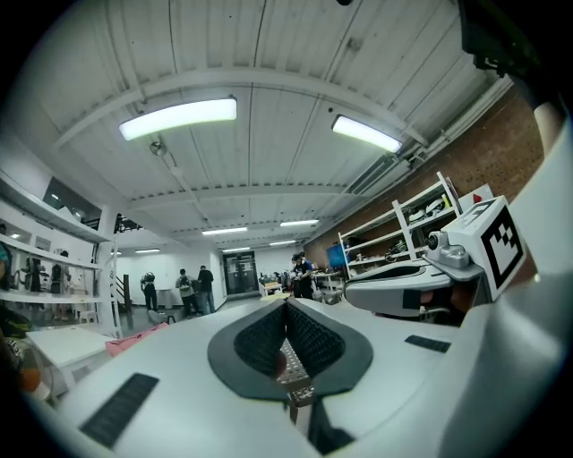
(1) How big is the depth gap between the point at (x=218, y=269) and the point at (x=287, y=128)?
Solution: About 383 centimeters further away.
(2) How big is the depth gap between the point at (x=252, y=227) and the point at (x=306, y=124)?
Solution: About 293 centimeters further away.
(3) How big is the depth gap between the point at (x=249, y=293) and the point at (x=381, y=198)?
Solution: About 288 centimeters further away.
(4) Tell me the distance between the camera and the point at (x=386, y=174).
Solution: It's about 235 centimeters away.
(5) Can you estimate how far the point at (x=249, y=293) is from the point at (x=287, y=128)?
Solution: 643 centimeters or so.
(6) What's the as-the-crow-flies distance from the point at (x=218, y=269) to the point at (x=306, y=124)?
Solution: Close to 589 centimeters.
